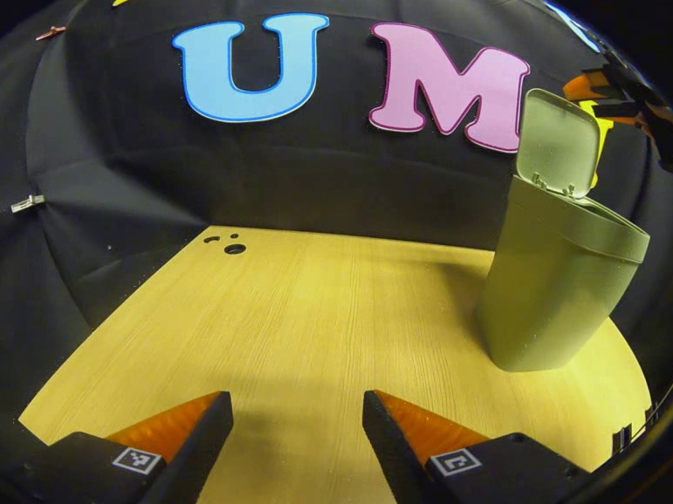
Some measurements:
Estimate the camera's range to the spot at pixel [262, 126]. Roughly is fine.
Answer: approximately 0.54 m
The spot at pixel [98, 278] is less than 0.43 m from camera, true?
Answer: no
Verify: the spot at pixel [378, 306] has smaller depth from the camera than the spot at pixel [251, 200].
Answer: yes
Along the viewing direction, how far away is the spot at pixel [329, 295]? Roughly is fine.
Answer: approximately 0.51 m
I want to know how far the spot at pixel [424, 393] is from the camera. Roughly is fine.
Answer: approximately 0.31 m
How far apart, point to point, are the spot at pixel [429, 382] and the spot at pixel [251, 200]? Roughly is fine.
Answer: approximately 0.59 m
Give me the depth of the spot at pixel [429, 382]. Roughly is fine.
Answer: approximately 0.33 m
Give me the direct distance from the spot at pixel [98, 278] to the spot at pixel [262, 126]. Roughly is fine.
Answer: approximately 0.67 m
